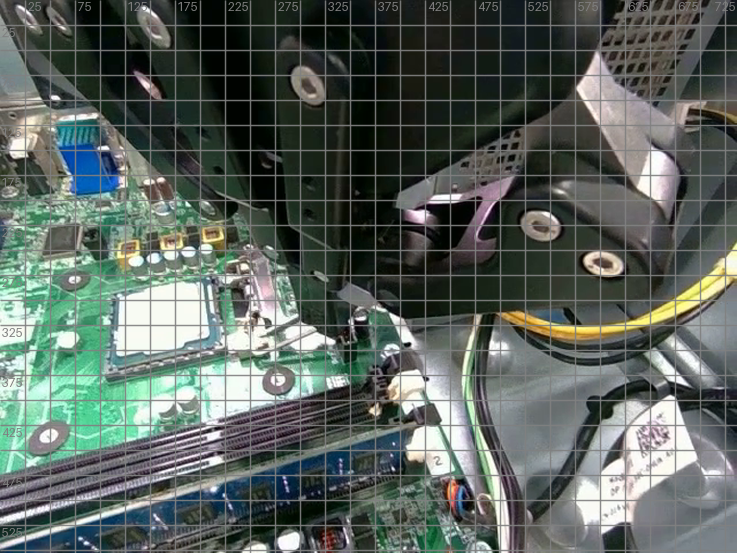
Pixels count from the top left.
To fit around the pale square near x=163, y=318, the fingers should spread 4 cm.
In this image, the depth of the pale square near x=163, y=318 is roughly 18 cm.
